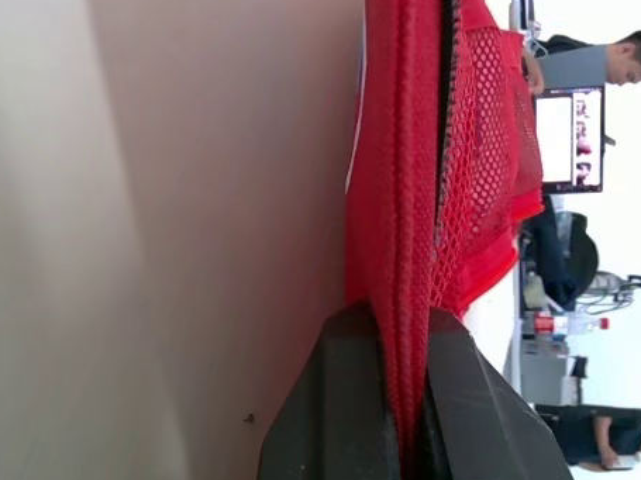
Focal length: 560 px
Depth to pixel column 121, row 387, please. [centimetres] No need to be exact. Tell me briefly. I'd estimate 8 cm.
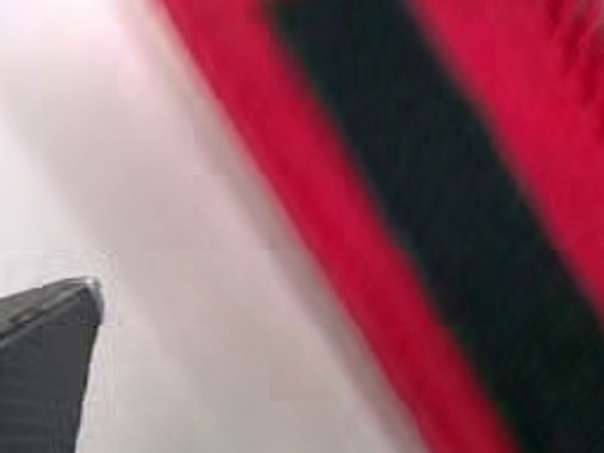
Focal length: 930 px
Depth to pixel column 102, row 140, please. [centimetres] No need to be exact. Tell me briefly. I'd estimate 12 cm.
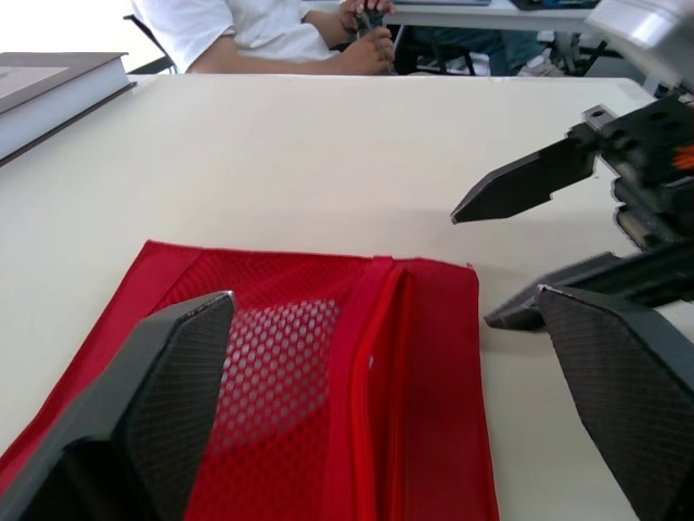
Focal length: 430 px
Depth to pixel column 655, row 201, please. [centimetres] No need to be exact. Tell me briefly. I'd estimate 16 cm.
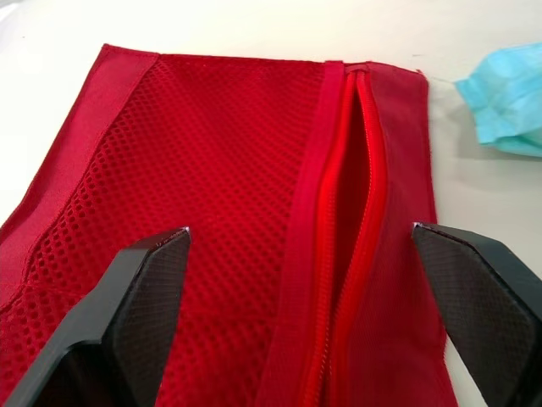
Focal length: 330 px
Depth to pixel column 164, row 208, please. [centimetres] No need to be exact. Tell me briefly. I'd estimate 13 cm.
